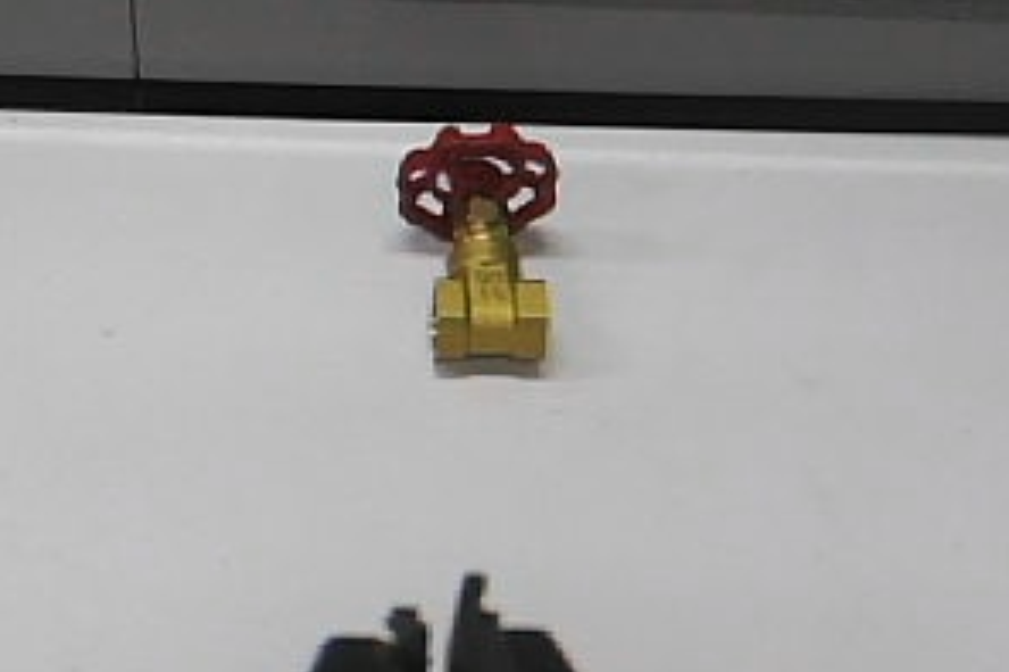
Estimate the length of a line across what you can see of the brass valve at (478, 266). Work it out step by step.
Real span: about 7.2 cm
Edge pixels: (478, 134), (478, 356)
Span in the image = 356 - 134 = 222 px
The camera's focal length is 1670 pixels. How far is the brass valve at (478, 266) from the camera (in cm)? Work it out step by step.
Depth = focal length * real span / span in the image = 1670 * 7.2 / 222 = 54.2 cm
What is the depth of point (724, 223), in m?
0.57
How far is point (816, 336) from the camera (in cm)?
52.8
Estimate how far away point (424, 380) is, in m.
0.50
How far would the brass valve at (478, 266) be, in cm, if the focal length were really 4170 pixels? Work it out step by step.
Depth = focal length * real span / span in the image = 4170 * 7.2 / 222 = 135.2 cm
